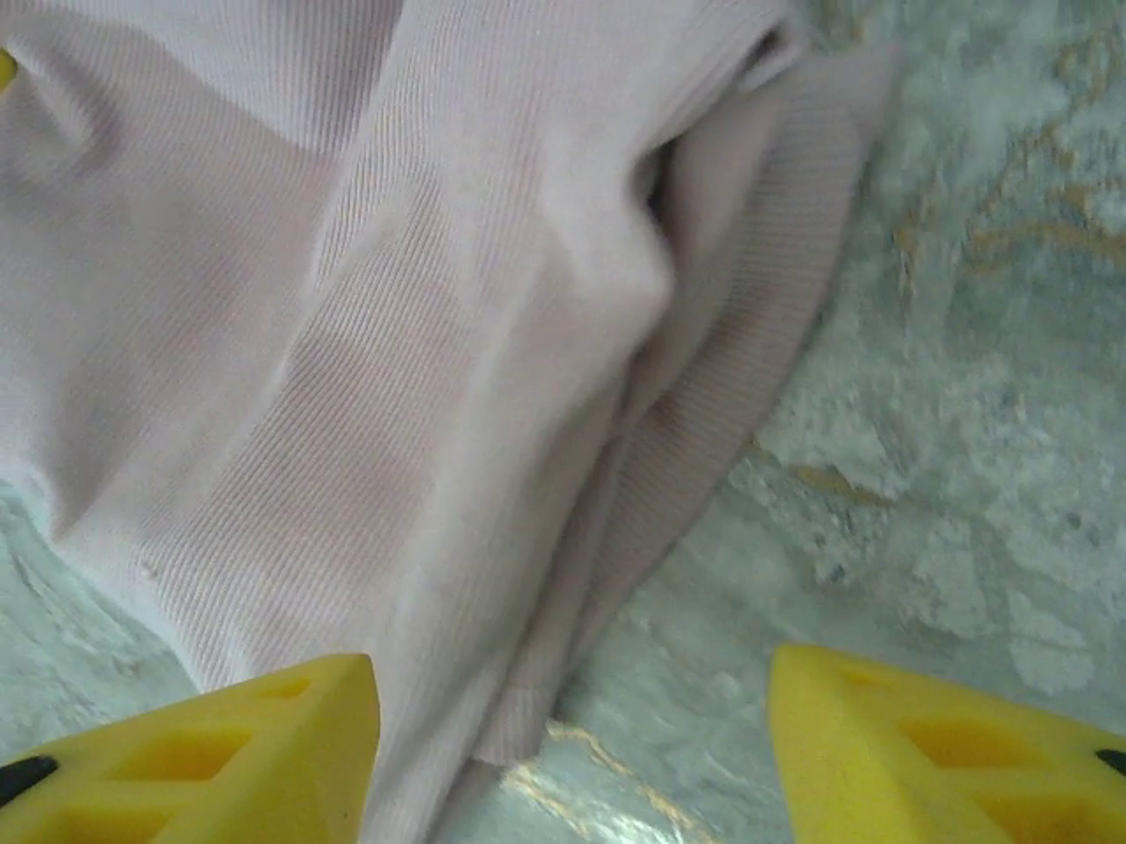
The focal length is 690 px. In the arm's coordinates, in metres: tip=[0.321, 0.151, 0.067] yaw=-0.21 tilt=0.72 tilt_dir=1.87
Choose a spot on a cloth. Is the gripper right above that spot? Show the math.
Cloth: pixel (409, 306)
Going straight down, the gripper lands at: (670, 634)
Gap right in the picture ≈ -0.056 m
Gap up in the picture ≈ 0.074 m
Picture right, in the arm's axes = (cos(yaw), sin(yaw)) = (cos(-0.21), sin(-0.21)) = (0.978, -0.208)
Picture up, in the arm's axes = (-sin(yaw), cos(yaw)) = (0.208, 0.978)
Move = gap right × picture right + gap up × picture up = -0.056 × (0.978, -0.208) + 0.074 × (0.208, 0.978) = (-0.039, 0.084) m
Goal = tip + move = (0.321, 0.151) + (-0.039, 0.084) = (0.282, 0.235) m
Distance to move = √((-0.039)² + 0.084²) = 0.093 m
Lined up (within 0.02 m)? 0.093 ≥ 0.02, so no
